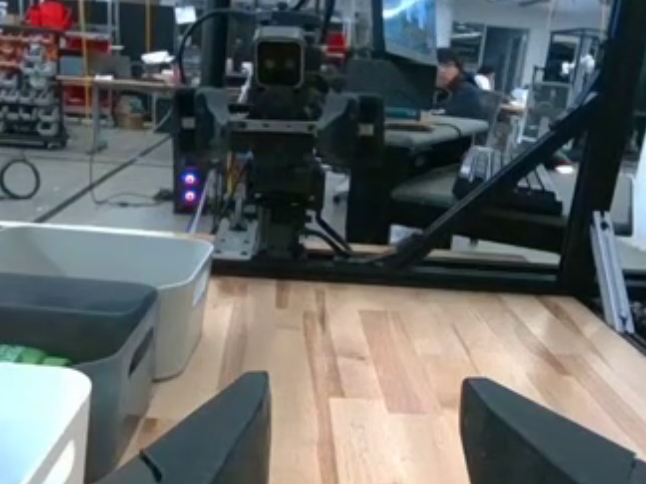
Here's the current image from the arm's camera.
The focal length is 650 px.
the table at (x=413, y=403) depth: 50cm
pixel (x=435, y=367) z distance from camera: 56cm
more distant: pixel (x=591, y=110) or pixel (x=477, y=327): pixel (x=591, y=110)
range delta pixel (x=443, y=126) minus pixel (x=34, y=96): -281cm
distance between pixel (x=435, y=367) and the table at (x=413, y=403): 6cm
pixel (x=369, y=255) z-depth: 80cm
